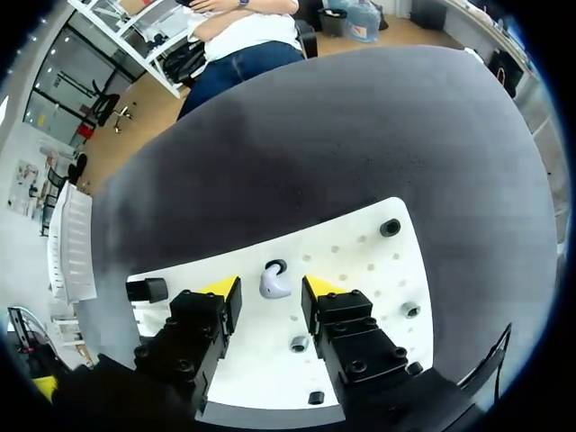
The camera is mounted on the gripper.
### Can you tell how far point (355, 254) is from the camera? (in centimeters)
It's roughly 11.7 centimeters from the lens.

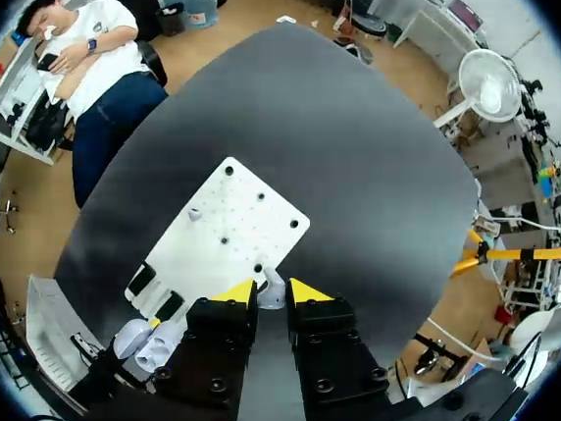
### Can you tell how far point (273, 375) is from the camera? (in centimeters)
It's roughly 27.1 centimeters from the lens.

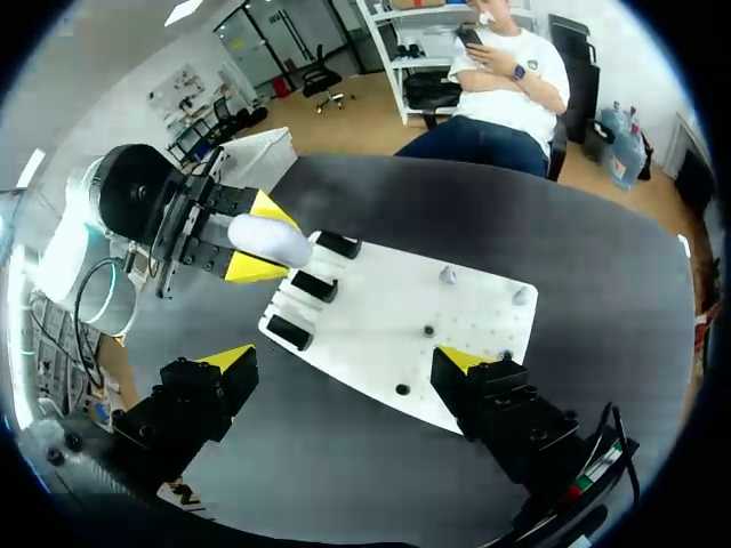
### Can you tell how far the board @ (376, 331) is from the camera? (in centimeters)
It's roughly 24.0 centimeters from the lens.

